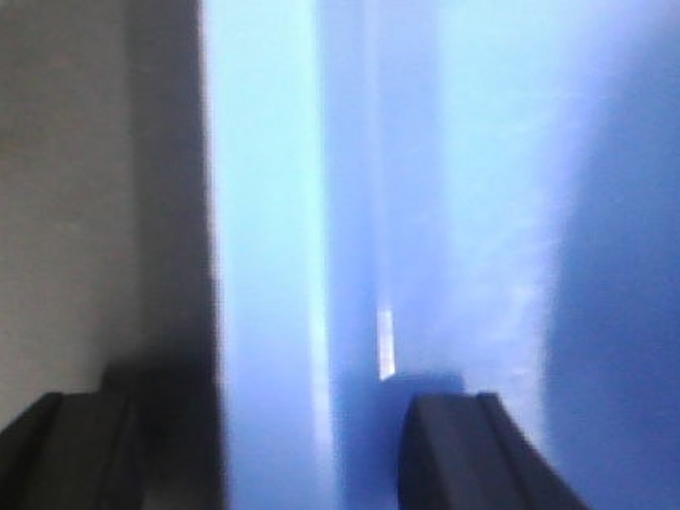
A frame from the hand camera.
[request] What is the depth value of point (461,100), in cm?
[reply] 12.8 centimetres
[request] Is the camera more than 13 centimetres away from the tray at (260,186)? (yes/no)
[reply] no
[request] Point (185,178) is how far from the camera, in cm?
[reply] 12.5 centimetres
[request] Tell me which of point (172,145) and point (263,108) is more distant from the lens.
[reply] point (172,145)
